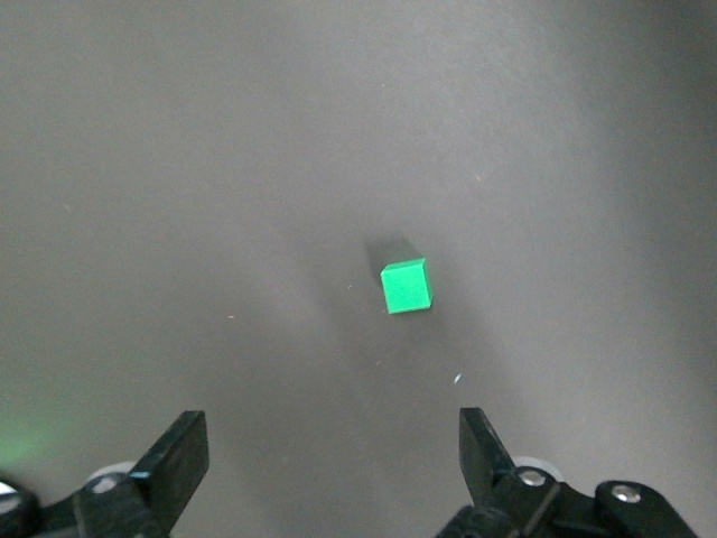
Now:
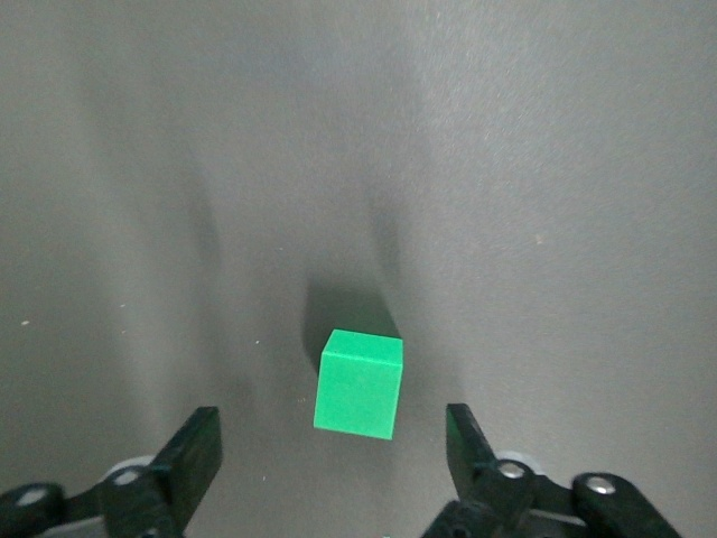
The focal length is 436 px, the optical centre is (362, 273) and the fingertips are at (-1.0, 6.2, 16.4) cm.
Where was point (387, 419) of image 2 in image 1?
[424, 296]
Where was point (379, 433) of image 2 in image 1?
[422, 305]
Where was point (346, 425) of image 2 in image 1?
[404, 307]
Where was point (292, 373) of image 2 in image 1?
[373, 296]
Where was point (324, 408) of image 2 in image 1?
[390, 301]
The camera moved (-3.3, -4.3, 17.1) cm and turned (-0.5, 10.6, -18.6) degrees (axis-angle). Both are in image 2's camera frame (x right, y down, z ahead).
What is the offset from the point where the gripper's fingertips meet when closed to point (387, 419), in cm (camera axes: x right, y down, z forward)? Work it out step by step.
Same point in image 1: (424, 296)
Lens distortion: small
With the camera's turn undone = (424, 296) rotated by (0.5, -10.6, 18.6) degrees = (334, 298)
Parallax in y = 298 − 419 = -121 px
Pixels from centre = 298 − 273 = 25 px
Depth = (focal length × move down − pixels from centre × move ahead) / parallax = (436 × (-4.3) − 25 × 17.1) / (-121) = (-1874.8 − 427.5) / (-121) = -2302.3 / (-121) = 19.0 cm
Right of the camera = (x − centre x) × depth / focal length = (387 − 362) × 19.0 / 436 = 1.1 cm
Down from the camera = (y − centre y) × depth / focal length = (419 − 273) × 19.0 / 436 = 6.4 cm
From the fingertips = (right, down, depth) − fingertips = (1.1, 6.4, 19.0) − (-1.0, 6.2, 16.4) = (2.1, 0.2, 2.6) cm
Between the fingers? no
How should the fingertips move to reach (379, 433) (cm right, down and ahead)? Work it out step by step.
Same point in image 1: (422, 305)
Lens distortion: small
With the camera's turn undone = (422, 305) rotated by (0.5, -10.6, 18.6) degrees = (330, 305)
Parallax in y = 305 − 433 = -128 px
Pixels from centre = 305 − 273 = 32 px
Depth = (focal length × move down − pixels from centre × move ahead) / parallax = (436 × (-4.3) − 32 × 17.1) / (-128) = (-1874.8 − 547.2) / (-128) = -2422 / (-128) = 18.9 cm
Right of the camera = (x − centre x) × depth / focal length = (379 − 362) × 18.9 / 436 = 0.7 cm
Down from the camera = (y − centre y) × depth / focal length = (433 − 273) × 18.9 / 436 = 6.9 cm
From the fingertips = (right, down, depth) − fingertips = (0.7, 6.9, 18.9) − (-1.0, 6.2, 16.4) = (1.7, 0.7, 2.5) cm
Between the fingers? no
